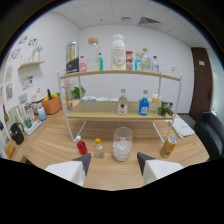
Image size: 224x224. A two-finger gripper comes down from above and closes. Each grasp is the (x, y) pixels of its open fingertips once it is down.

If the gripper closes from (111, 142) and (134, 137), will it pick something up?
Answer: Yes

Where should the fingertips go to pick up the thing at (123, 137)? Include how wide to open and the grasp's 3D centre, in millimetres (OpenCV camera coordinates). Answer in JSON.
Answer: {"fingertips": [[110, 138], [135, 139]], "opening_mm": 85, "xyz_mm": [38, 92, 290]}

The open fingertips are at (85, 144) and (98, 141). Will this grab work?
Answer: No

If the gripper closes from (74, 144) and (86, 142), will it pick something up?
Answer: Yes

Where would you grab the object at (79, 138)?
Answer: [[73, 142], [86, 142]]

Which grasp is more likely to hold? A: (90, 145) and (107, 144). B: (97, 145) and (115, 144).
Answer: A

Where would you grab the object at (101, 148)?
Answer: [[91, 147], [106, 145]]

